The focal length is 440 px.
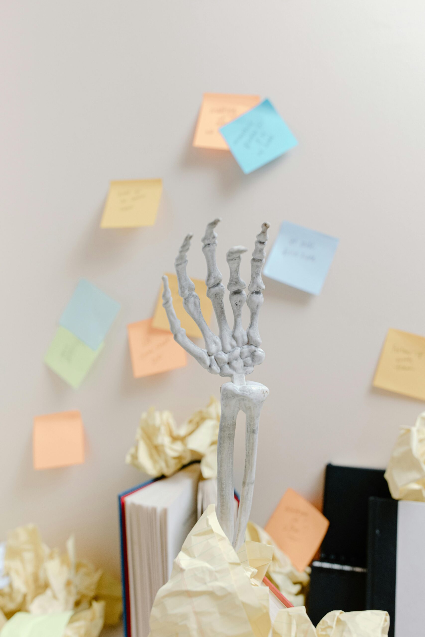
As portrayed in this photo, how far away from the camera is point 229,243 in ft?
2.51

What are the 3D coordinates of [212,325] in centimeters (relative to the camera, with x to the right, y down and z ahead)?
(0, 1, 78)

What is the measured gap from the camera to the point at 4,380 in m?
0.87

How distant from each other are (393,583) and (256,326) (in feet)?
1.39

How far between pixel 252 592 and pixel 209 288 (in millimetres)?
266

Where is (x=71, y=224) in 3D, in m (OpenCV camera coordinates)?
(-0.27, -0.18, 0.83)

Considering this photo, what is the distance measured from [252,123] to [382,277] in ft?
1.10

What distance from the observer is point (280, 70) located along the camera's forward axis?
2.43ft

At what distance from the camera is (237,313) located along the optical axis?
0.45 meters

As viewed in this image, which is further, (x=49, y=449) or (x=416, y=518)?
(x=49, y=449)

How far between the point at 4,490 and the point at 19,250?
1.55 ft

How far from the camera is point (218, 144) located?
756 millimetres

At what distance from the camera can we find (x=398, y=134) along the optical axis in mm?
710

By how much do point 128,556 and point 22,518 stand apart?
0.35 metres

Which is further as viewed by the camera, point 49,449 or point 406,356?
point 49,449

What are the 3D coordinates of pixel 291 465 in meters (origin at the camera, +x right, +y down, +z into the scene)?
(0.14, 0.25, 0.76)

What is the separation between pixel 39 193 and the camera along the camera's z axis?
842 mm

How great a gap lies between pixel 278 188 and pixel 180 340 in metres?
0.43

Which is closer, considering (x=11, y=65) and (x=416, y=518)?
(x=416, y=518)

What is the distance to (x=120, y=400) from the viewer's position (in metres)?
0.82

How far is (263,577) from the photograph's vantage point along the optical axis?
0.46 metres
